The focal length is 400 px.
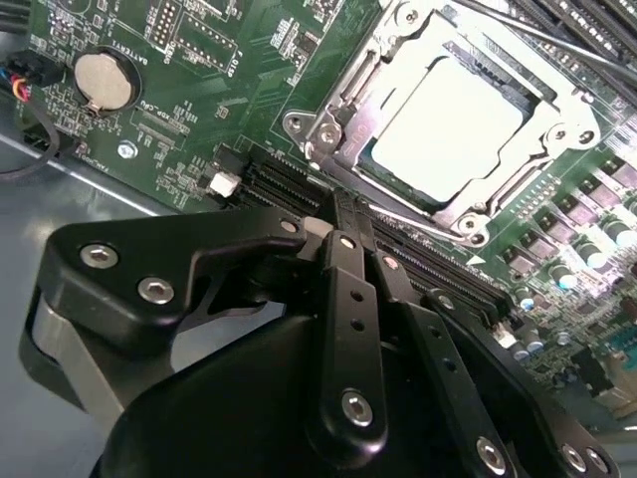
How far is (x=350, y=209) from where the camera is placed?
147 millimetres

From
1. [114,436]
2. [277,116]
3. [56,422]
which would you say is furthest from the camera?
[56,422]

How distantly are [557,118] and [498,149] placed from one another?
0.022 meters

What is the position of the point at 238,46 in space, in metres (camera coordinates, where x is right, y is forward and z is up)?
(-0.027, 0.136, 0.066)

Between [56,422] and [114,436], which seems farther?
[56,422]

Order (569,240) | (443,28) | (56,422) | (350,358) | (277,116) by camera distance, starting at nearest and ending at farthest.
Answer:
1. (350,358)
2. (443,28)
3. (277,116)
4. (569,240)
5. (56,422)

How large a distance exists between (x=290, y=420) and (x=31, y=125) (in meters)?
0.160

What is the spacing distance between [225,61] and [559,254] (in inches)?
6.40

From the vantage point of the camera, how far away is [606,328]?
20.0 centimetres

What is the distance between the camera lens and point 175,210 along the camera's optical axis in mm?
176

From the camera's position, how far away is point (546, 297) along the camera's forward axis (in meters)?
0.191

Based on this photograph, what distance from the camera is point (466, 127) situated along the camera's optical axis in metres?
0.139

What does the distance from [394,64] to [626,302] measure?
0.162 metres

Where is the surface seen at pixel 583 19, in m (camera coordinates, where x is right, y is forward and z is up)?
(0.085, 0.124, 0.069)

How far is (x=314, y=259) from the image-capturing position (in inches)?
4.40

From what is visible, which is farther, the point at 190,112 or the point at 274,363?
the point at 190,112

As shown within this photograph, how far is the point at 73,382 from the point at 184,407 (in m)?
0.027

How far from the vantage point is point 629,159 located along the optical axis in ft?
0.492

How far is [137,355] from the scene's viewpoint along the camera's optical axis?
0.068 m

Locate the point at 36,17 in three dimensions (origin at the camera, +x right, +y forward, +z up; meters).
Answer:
(-0.096, 0.134, 0.075)

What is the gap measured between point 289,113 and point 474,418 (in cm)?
11.6

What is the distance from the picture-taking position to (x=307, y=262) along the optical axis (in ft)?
0.361

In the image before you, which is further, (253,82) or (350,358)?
(253,82)
